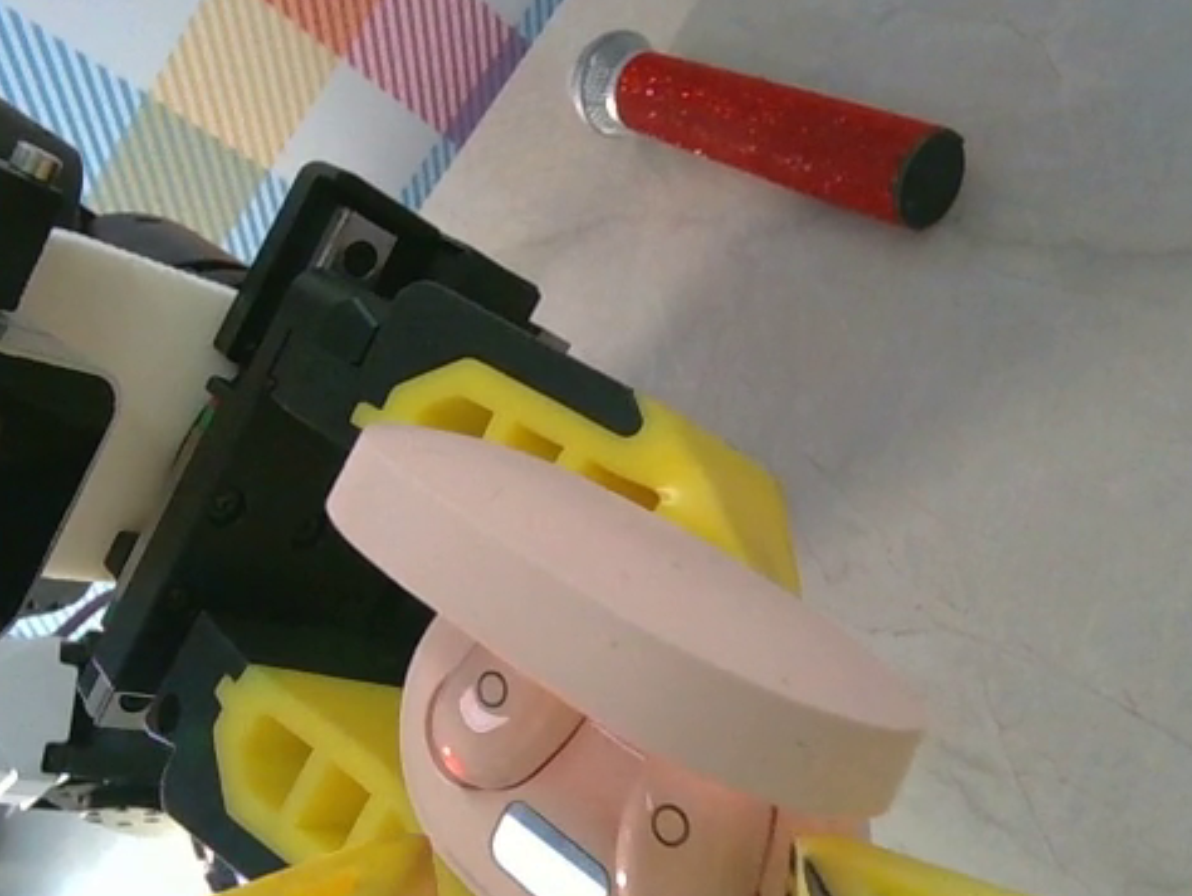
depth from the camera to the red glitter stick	16 inches.
